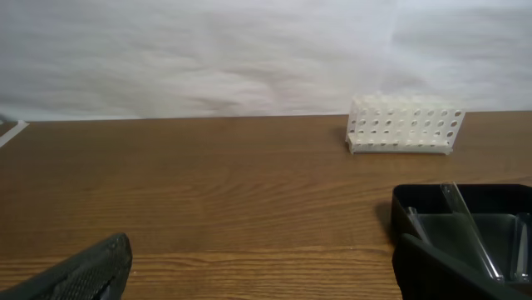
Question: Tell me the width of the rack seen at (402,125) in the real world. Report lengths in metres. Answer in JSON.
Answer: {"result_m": 0.097}

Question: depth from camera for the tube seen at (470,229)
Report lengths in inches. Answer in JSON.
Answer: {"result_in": 12.7}

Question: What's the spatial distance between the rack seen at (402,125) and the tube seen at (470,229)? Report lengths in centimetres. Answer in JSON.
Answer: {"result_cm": 19.6}

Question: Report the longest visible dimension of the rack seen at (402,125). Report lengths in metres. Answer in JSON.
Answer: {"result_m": 0.190}

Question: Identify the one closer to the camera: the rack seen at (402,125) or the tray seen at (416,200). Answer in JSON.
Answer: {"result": "tray"}

